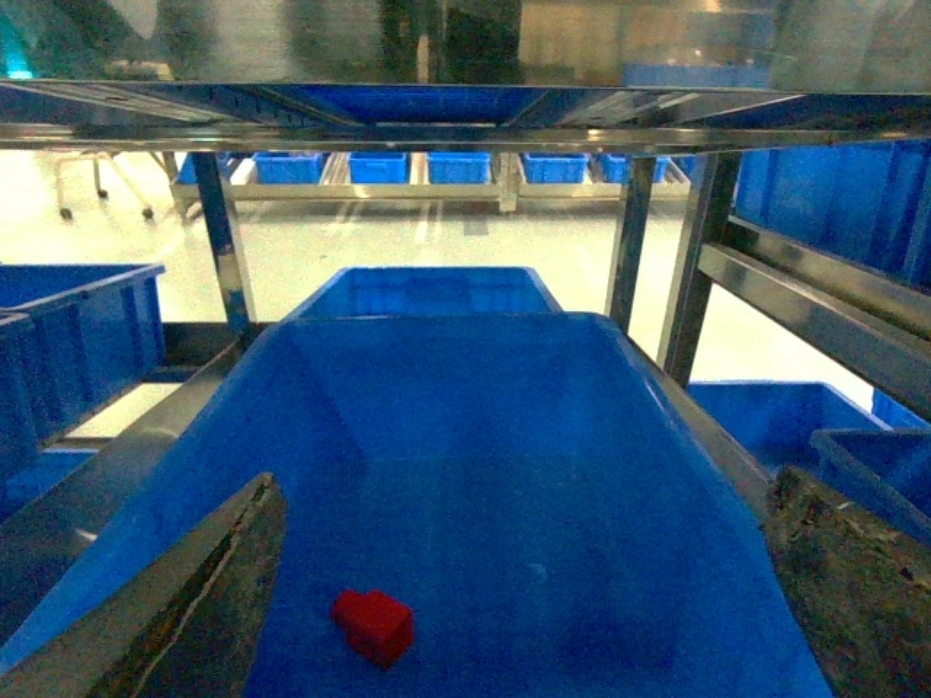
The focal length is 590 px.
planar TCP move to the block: left: 81 millimetres, down: 290 millimetres
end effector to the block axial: 180 millimetres
